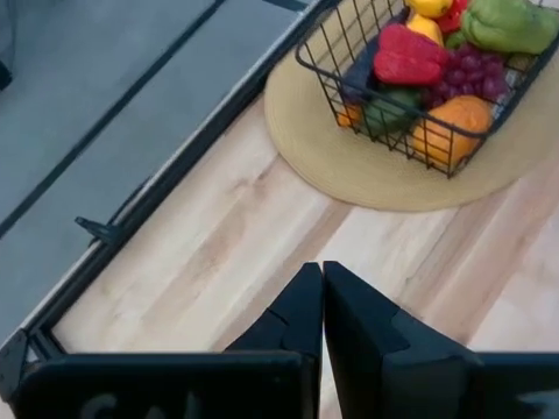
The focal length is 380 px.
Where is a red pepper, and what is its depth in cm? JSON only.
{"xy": [411, 58], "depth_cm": 40.2}
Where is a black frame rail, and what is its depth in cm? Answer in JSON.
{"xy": [33, 347], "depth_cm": 45.6}
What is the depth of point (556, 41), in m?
0.362
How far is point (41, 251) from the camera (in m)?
1.675
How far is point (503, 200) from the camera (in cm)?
40.9
